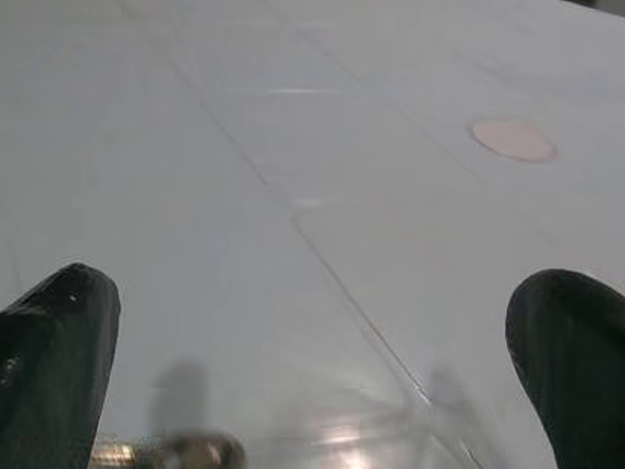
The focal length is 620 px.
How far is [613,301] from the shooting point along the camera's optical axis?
0.088 m

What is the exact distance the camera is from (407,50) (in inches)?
18.56

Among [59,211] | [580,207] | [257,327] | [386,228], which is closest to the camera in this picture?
[257,327]

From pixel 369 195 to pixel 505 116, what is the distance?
15.3 cm

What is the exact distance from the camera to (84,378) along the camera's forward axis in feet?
0.264

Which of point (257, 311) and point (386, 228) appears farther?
point (386, 228)

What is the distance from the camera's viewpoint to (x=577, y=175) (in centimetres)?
35.2

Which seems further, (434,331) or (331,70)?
(331,70)

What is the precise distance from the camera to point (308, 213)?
0.894 feet

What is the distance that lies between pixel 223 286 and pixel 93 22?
10.68 inches

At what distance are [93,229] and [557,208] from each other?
22.1 cm

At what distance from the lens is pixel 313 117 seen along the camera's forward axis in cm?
34.9

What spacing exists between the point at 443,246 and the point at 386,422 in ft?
0.337

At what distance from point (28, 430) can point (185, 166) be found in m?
0.230

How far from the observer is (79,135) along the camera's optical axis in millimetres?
289

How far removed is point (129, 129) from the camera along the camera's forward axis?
302mm

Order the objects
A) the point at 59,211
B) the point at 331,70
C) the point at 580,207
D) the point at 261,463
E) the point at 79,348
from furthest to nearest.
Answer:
the point at 331,70 > the point at 580,207 > the point at 59,211 > the point at 261,463 > the point at 79,348

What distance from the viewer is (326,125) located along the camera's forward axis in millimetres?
345

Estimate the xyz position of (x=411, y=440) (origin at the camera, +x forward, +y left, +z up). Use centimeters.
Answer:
(18.5, -2.9, -6.1)

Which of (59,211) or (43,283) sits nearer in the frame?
(43,283)

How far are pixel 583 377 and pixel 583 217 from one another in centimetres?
24.9

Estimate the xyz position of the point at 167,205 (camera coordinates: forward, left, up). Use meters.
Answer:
(0.257, 0.061, 0.012)

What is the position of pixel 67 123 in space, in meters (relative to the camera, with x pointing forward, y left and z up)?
(0.296, 0.120, 0.054)
